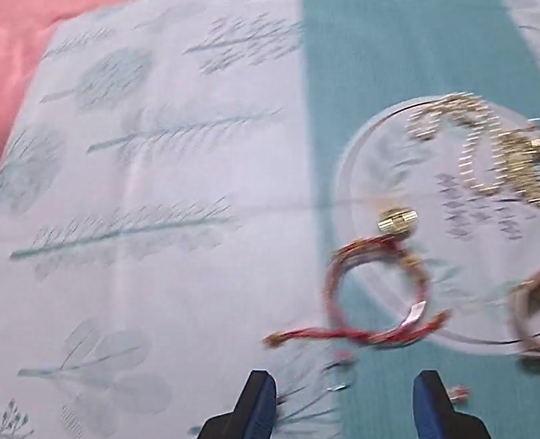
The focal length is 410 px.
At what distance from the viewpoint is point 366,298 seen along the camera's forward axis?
0.764ft

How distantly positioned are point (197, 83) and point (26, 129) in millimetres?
181

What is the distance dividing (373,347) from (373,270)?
4.7cm

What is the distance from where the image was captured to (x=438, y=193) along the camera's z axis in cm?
26.0

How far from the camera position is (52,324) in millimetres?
250

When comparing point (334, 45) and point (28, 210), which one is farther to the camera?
point (334, 45)

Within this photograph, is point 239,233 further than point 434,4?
No

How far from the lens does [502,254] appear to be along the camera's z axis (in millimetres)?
234

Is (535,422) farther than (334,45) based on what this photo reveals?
No

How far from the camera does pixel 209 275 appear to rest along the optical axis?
0.25 metres

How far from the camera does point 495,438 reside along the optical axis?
7.20 inches

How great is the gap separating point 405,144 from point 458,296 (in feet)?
0.39

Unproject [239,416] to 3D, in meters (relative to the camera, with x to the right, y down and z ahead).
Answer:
(-0.009, 0.050, 0.097)

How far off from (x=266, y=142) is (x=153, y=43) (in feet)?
0.61

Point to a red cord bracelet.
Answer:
(377, 304)

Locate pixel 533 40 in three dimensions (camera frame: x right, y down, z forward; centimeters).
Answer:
(26.2, -20.1, 33.4)

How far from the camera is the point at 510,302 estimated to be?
219 mm

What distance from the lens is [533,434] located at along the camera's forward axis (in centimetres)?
17.9
